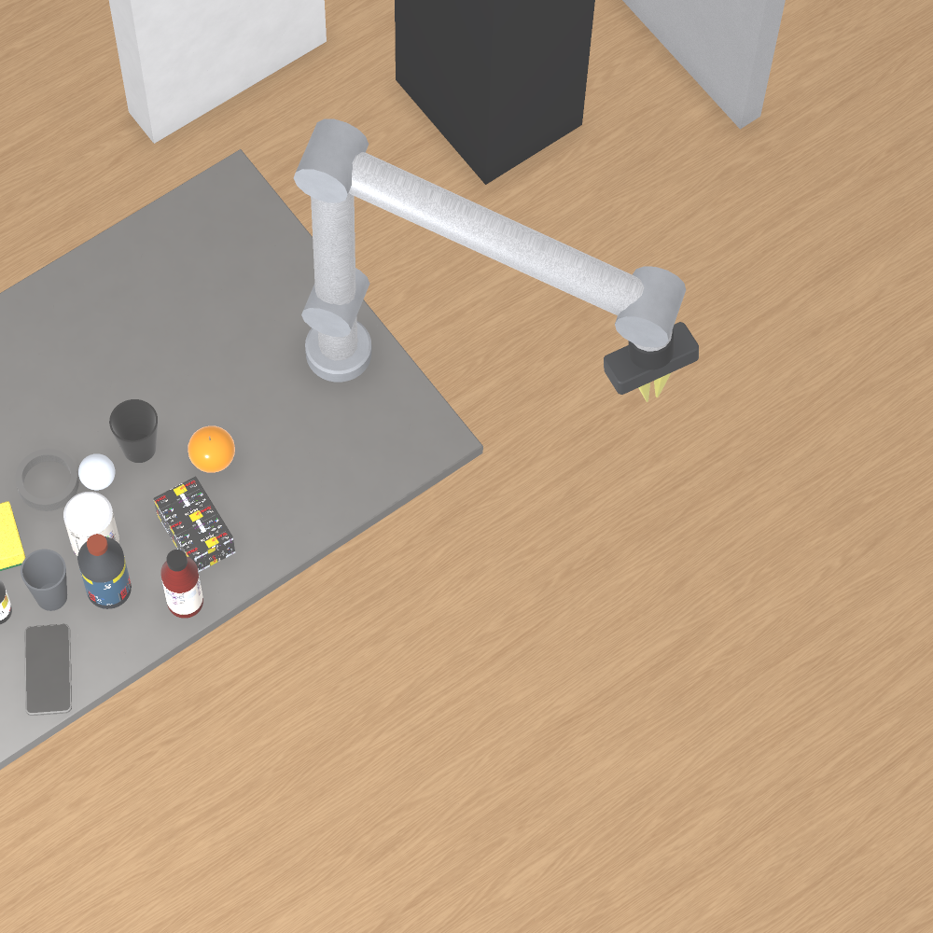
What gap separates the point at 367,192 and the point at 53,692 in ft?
2.985

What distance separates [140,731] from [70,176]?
1210 mm

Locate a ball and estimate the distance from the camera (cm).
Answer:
[96,471], 407.9 cm

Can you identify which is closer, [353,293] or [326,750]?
[353,293]

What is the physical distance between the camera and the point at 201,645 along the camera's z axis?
16.208ft

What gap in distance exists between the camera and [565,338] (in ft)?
17.174

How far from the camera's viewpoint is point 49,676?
3981 mm

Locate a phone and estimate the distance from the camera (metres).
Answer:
(48, 669), 3.987 metres

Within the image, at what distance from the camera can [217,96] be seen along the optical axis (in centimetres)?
542.2

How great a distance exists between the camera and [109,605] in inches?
158.48

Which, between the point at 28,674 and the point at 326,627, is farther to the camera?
the point at 326,627

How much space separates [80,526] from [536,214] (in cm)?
166.9

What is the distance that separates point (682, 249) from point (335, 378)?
133.2cm

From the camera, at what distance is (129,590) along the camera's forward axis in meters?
4.037

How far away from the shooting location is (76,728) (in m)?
4.865

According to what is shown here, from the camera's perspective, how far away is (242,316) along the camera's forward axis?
13.985 feet

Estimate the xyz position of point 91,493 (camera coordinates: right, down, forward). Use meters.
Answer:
(-0.567, 0.040, 4.002)

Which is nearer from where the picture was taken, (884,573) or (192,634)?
(192,634)

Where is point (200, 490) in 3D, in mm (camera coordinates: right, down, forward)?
(-409, 37, 4060)
